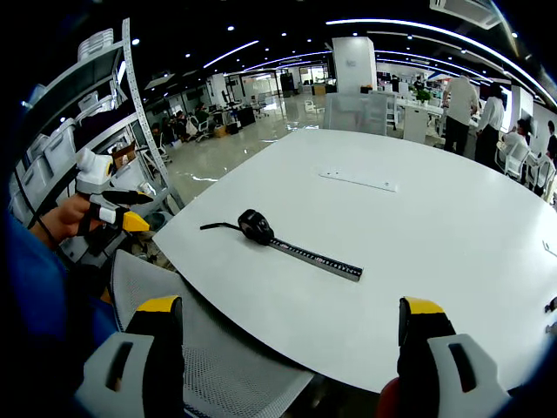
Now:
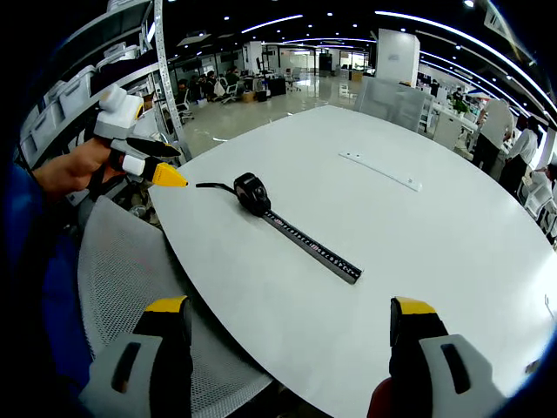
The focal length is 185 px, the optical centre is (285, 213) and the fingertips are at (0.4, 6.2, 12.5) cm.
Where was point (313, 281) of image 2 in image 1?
[324, 287]
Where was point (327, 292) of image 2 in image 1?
[338, 292]
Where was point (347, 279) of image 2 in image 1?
[351, 279]
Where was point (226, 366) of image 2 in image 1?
[271, 372]
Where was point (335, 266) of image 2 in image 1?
[340, 270]
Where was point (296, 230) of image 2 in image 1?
[300, 249]
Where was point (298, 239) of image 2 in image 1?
[304, 256]
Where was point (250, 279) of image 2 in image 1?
[271, 297]
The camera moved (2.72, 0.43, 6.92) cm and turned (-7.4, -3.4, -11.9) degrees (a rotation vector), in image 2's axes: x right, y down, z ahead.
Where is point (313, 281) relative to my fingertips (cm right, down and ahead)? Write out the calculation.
In image 1: (324, 287)
Lens distortion: too large to triangulate
Estimated depth ≈ 30.7 cm
Right of the camera ≈ 5.0 cm
Down from the camera ≈ 11.9 cm
Offset = (right, down, depth) − fingertips = (5.0, 11.9, 30.7) − (0.4, 6.2, 12.5) = (4.6, 5.7, 18.2) cm
Between the fingers? no
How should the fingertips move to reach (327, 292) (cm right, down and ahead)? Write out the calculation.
In image 1: (338, 292)
Lens distortion: too large to triangulate
Estimated depth ≈ 29.1 cm
Right of the camera ≈ 7.3 cm
Down from the camera ≈ 13.4 cm
Offset = (right, down, depth) − fingertips = (7.3, 13.4, 29.1) − (0.4, 6.2, 12.5) = (6.9, 7.2, 16.6) cm
Between the fingers? no
